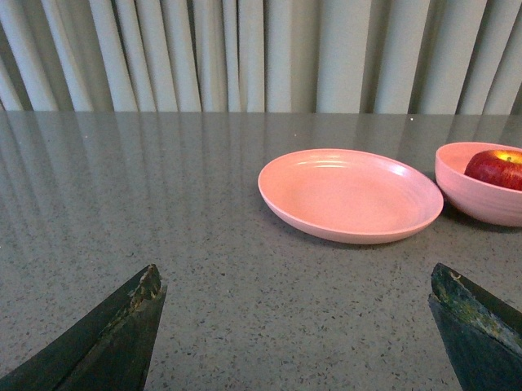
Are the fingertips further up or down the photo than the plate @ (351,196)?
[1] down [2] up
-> 1
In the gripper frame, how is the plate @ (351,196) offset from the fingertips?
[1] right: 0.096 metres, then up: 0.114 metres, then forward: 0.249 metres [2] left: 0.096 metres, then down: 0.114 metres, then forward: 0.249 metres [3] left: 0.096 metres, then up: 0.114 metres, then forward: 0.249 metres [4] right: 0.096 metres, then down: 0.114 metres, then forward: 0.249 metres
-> 4
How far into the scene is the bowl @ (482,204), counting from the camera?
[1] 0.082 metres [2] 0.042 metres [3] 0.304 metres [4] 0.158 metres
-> 3
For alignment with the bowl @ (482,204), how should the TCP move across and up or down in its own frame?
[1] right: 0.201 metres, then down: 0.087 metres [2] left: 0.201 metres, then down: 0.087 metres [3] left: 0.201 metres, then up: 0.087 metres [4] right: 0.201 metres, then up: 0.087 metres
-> 1
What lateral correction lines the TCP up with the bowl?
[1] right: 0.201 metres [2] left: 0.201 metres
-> 1
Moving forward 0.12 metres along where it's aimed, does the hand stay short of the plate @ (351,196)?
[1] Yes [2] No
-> 1
